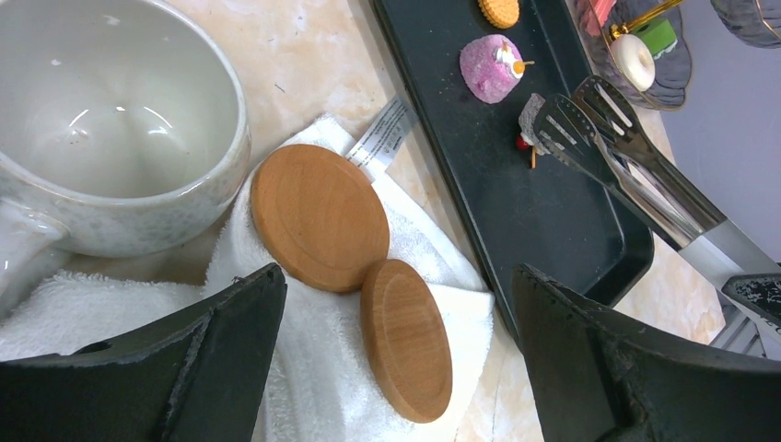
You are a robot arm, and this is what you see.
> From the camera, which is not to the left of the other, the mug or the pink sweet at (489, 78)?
The pink sweet
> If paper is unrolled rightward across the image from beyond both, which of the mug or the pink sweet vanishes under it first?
The mug
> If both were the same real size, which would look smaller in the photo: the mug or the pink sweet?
The pink sweet
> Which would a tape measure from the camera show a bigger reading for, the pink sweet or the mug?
The pink sweet
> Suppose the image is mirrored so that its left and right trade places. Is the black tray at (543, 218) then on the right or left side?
Left
